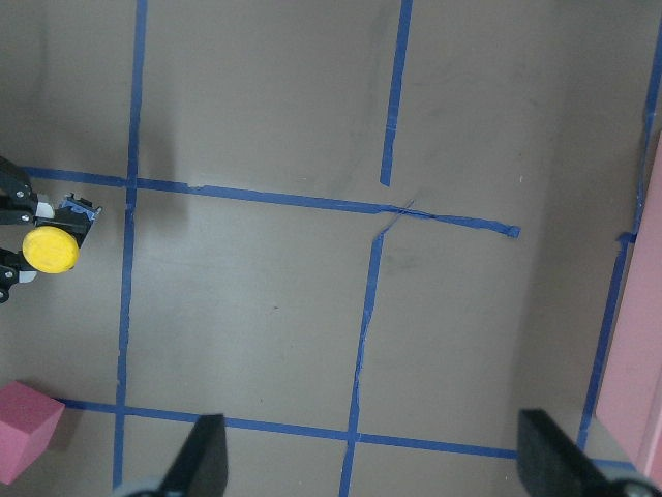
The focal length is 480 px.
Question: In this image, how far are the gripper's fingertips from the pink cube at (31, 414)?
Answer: 0.446m

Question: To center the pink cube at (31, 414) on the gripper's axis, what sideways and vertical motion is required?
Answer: 0.310m to the left, 0.135m down

